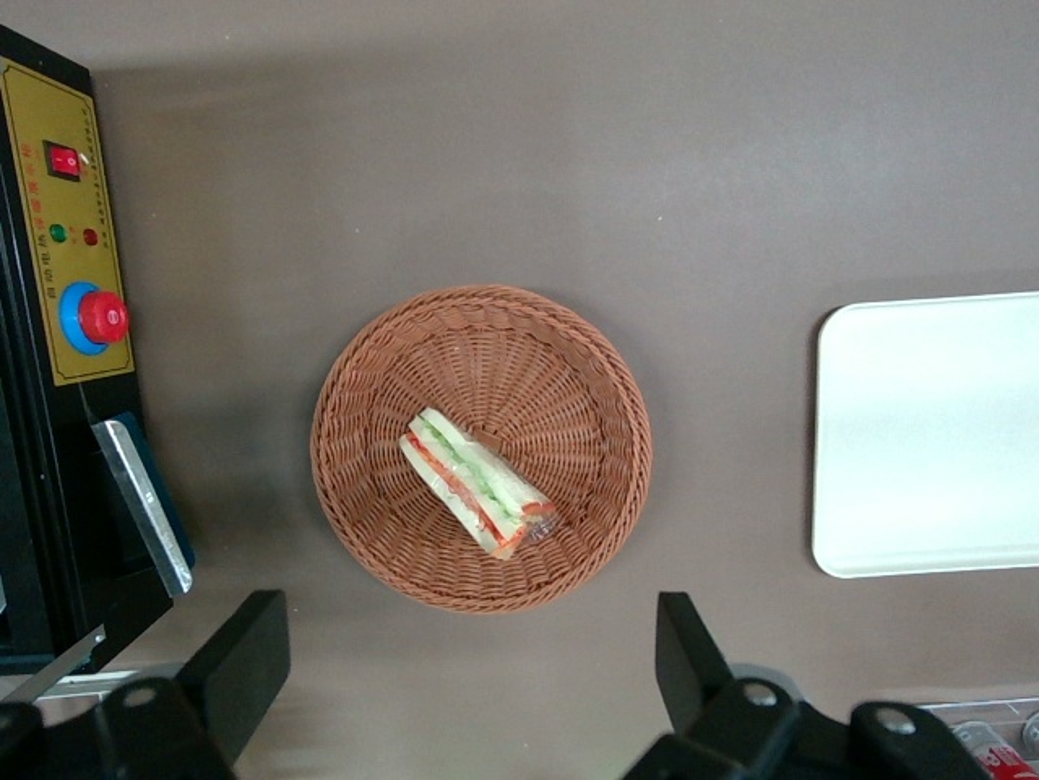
- Hey, quick one: is the round brown wicker basket seen at x=489, y=325 or the red button seen at x=106, y=317 the smaller object in real life?
- the red button
- Moving the round brown wicker basket seen at x=489, y=325 toward the sandwich seen at x=474, y=481: up or down, as seen in the picture?
- down
- Estimate the width of the sandwich seen at x=474, y=481: is it below 0.1 m?
- yes
- For moving the sandwich seen at x=474, y=481 to the red button seen at x=106, y=317, state the direction in the image: up or down.
- up
- To get to the sandwich seen at x=474, y=481 in this view, which way must the cream tray seen at x=934, y=441 slide, left or right?
- left
- Toward the red button seen at x=106, y=317, does the cream tray seen at x=934, y=441 need to move up or down in the image?
- up
- Someone wants to drag the round brown wicker basket seen at x=489, y=325 to the cream tray seen at x=934, y=441. Do they drag it right or left in the picture?
- right
